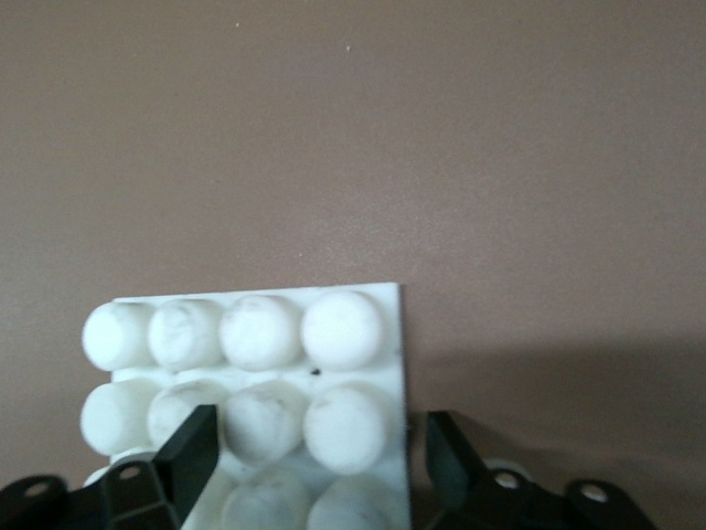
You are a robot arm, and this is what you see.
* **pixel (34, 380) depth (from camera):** 20 cm
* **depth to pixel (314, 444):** 14 cm
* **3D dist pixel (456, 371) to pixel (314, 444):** 5 cm
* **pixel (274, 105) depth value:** 18 cm
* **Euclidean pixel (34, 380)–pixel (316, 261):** 16 cm
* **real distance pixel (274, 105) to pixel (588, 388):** 16 cm
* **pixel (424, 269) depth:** 15 cm
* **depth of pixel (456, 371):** 15 cm
